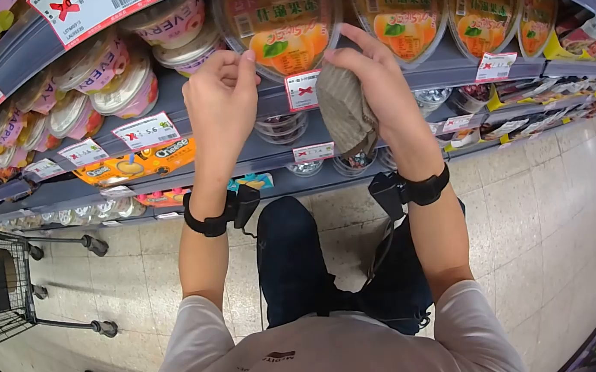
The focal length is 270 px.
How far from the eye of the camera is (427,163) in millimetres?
281

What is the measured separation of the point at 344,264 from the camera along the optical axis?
97.4 cm

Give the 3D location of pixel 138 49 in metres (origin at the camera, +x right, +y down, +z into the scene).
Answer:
(-0.221, -0.191, 0.287)

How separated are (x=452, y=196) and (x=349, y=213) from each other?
0.711 metres

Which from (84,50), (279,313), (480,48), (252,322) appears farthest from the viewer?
(252,322)

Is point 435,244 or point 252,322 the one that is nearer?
point 435,244

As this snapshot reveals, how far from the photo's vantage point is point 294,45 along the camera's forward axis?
30.0cm

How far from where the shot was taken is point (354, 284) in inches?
37.58

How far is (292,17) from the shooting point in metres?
0.281

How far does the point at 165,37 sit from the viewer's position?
23.5 cm

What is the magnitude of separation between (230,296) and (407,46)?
1.009m

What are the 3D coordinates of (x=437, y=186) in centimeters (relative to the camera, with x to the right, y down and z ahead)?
(17.4, 0.4, 29.6)

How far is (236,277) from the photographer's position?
989 millimetres

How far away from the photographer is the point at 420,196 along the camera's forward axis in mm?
312

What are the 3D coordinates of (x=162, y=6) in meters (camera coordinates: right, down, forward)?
(-0.135, -0.184, 0.199)

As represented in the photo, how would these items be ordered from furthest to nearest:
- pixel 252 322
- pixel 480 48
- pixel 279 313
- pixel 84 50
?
pixel 252 322
pixel 279 313
pixel 480 48
pixel 84 50

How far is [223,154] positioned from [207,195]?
55mm

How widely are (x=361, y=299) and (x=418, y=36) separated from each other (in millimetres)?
598

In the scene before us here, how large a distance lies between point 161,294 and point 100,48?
1.079m

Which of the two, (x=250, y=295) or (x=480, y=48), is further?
(x=250, y=295)

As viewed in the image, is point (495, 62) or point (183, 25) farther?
point (495, 62)

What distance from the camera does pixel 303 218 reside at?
74.1cm

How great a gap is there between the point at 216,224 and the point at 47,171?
411 mm
